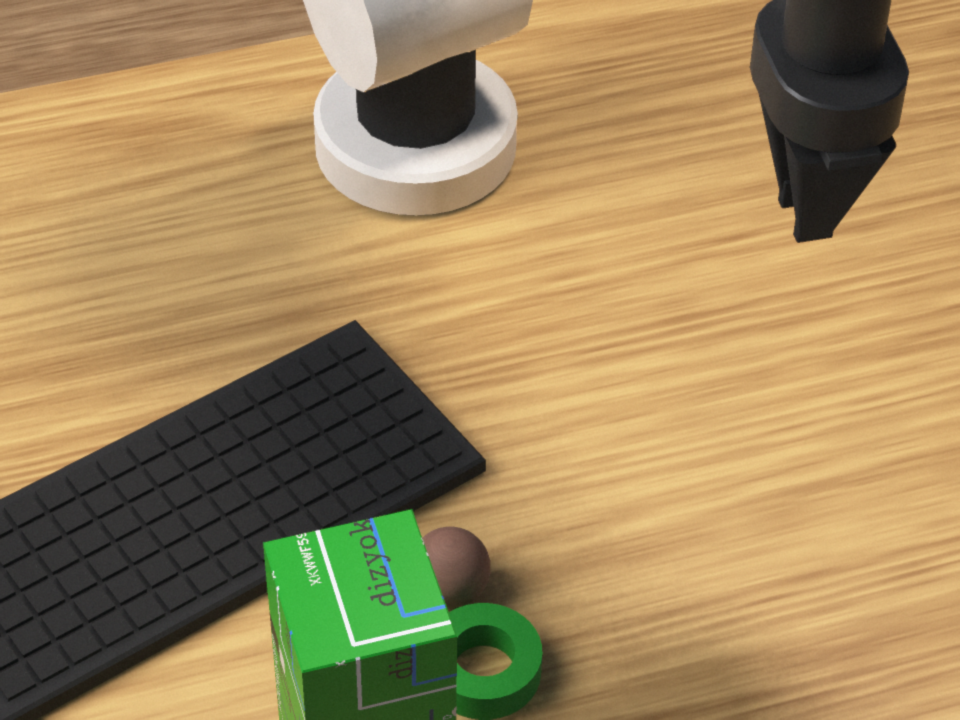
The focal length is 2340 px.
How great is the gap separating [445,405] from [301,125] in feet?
0.83

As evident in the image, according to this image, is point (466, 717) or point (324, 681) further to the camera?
point (466, 717)

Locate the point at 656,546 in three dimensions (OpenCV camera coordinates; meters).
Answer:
(0.096, 0.101, 1.275)

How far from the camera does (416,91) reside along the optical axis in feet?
4.59

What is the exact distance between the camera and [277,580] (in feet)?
3.34

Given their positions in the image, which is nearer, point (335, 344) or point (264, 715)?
point (264, 715)

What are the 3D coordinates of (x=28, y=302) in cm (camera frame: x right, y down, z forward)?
(-26.8, -3.4, 139.0)

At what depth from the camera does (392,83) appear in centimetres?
139.6

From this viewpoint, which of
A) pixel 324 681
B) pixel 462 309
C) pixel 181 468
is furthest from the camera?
pixel 462 309

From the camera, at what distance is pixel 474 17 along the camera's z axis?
53.53 inches

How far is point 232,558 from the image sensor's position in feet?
4.08

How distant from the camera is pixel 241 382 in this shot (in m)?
1.33

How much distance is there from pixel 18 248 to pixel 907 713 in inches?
23.55

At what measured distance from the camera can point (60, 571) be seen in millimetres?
1240

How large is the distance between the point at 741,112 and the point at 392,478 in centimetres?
38.7

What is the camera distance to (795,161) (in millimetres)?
1015

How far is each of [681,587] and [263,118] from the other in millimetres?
444

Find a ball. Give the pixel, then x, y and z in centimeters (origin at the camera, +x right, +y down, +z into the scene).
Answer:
(458, 564), at (-1.1, 10.6, 121.6)
